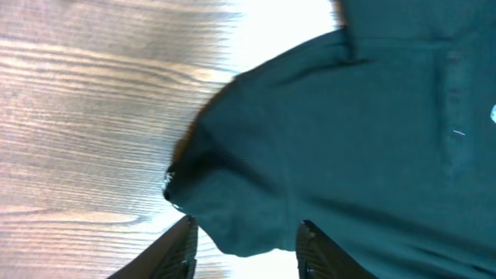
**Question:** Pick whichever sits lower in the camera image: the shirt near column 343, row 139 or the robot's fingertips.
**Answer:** The robot's fingertips.

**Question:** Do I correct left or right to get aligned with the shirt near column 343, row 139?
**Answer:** Right.

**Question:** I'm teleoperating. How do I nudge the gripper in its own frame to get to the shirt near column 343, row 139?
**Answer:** Right 3.7 in, down 1.5 in and forward 6.1 in.

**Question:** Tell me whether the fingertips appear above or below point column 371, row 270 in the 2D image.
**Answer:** Above.

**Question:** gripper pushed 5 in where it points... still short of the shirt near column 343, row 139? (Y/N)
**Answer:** Y.

